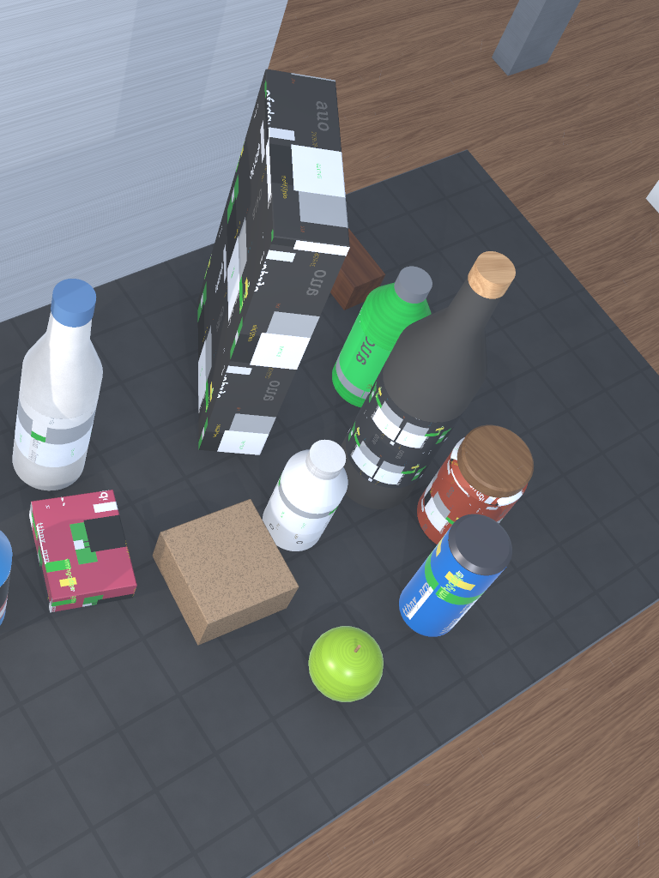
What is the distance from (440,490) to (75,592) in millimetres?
317

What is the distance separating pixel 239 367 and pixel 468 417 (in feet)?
0.962

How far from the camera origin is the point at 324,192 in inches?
35.54

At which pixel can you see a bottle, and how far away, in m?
(423, 390), 0.973 m

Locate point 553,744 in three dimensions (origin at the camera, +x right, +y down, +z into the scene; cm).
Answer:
(37.4, 50.9, 209.6)

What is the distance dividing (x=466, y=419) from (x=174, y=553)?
344 millimetres

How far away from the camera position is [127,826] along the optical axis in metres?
0.929

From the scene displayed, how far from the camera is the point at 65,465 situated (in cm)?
102.2

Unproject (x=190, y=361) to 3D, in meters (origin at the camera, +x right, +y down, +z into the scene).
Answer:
(-0.128, -0.071, 1.157)

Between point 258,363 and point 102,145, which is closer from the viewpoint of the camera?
point 258,363

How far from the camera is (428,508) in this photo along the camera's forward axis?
1104 mm

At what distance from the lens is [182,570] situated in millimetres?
996

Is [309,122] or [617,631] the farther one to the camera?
[617,631]

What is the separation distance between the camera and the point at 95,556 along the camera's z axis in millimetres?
1004

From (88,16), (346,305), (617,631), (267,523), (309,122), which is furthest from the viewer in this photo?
(617,631)

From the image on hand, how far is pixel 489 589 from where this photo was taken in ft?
3.661

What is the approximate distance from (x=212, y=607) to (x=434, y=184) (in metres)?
0.589

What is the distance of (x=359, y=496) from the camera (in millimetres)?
1117
